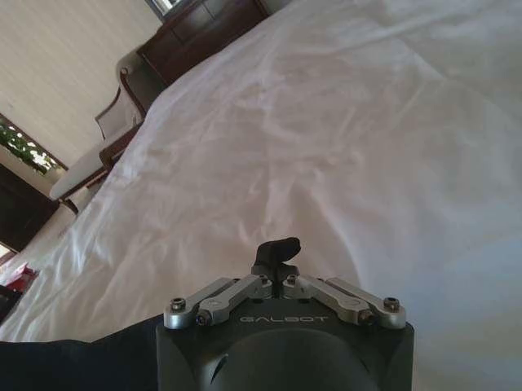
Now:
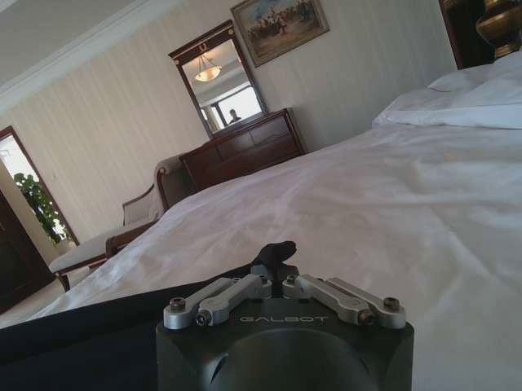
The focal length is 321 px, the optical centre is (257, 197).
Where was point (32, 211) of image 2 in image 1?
[4, 148]
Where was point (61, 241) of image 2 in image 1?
[48, 171]
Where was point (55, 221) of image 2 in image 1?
[32, 153]
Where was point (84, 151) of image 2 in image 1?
[29, 69]
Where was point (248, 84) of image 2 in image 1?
out of view
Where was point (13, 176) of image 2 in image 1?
out of view
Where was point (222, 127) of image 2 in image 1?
[171, 5]
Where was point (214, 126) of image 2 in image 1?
[162, 6]
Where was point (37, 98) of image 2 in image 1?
out of view
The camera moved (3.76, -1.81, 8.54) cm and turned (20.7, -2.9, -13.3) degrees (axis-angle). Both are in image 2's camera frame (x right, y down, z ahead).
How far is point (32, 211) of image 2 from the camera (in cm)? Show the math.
Match in image 1: (4, 148)
Lens distortion: small
Without the rotation = (4, 148) rotated by (-20.7, 2.9, 13.3) degrees = (38, 211)
Parallax in x = 38 − 32 = 6 px, too small to triangulate
Depth by eye ≈ 456.7 cm
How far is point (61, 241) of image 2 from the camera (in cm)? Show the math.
Match in image 1: (48, 171)
Lens distortion: small
Without the rotation = (48, 171) rotated by (-20.7, 2.9, 13.3) degrees = (66, 242)
Parallax in x = 66 − 61 = 5 px, too small to triangulate
Depth by eye ≈ 482.9 cm
